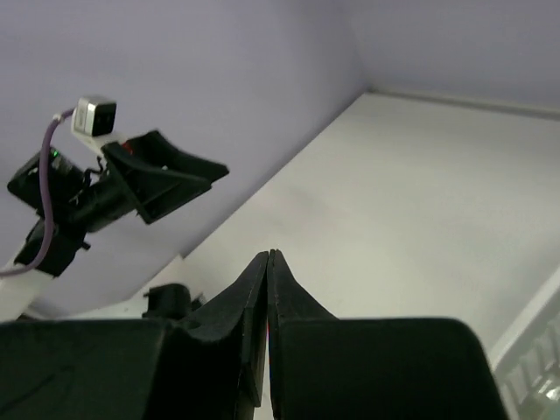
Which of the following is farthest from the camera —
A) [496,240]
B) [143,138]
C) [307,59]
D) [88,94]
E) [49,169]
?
[307,59]

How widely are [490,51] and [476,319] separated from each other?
531 mm

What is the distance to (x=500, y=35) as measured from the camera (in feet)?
2.075

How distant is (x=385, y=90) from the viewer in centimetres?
92.8

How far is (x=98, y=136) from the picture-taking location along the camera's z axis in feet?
1.313

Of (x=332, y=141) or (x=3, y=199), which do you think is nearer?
(x=3, y=199)

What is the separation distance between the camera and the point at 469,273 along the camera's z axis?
497 millimetres

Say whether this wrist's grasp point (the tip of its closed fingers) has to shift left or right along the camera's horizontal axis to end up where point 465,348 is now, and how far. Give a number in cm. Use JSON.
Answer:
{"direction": "right", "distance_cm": 2.2}

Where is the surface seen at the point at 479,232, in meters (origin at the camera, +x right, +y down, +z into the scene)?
(0.305, 0.031, 0.530)

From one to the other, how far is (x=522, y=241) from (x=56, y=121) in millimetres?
622

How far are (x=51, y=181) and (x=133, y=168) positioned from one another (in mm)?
108

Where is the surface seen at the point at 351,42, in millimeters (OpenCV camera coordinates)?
(187, -458, 925)

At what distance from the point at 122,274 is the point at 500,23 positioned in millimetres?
954

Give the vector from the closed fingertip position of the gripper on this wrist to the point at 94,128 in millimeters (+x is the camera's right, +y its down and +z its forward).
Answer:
(-209, -115, 241)

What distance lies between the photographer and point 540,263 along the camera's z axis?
45.8 centimetres

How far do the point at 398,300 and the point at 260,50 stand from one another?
2.063 ft

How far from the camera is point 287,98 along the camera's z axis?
0.891 m

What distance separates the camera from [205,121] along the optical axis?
2.641ft

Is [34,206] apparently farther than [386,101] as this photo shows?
No

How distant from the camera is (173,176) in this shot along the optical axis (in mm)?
390

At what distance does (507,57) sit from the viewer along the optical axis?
0.654 m

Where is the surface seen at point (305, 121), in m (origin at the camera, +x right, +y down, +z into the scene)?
(0.066, -0.250, 0.947)

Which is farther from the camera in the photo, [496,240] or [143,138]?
[496,240]

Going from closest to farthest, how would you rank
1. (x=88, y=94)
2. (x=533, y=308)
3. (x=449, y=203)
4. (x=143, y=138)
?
1. (x=533, y=308)
2. (x=143, y=138)
3. (x=449, y=203)
4. (x=88, y=94)

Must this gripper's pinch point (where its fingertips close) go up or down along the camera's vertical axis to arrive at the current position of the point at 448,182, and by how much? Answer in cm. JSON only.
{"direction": "up", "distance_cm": 7.3}

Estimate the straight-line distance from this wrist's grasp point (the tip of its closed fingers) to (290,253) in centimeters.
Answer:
55.6

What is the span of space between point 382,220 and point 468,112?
0.309 meters
